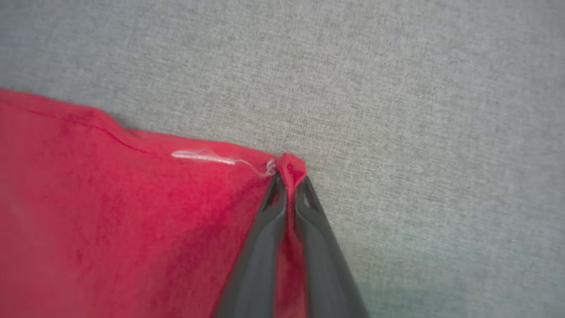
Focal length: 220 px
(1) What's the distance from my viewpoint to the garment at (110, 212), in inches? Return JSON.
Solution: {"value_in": 3.6}
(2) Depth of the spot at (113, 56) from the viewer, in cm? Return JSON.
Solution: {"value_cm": 10.4}
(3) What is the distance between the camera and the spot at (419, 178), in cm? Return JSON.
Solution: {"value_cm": 9.9}
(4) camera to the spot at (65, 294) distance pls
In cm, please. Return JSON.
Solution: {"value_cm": 8.9}
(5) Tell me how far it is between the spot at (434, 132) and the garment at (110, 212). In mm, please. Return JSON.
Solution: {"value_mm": 151}
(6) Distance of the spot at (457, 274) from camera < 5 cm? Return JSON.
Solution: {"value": false}
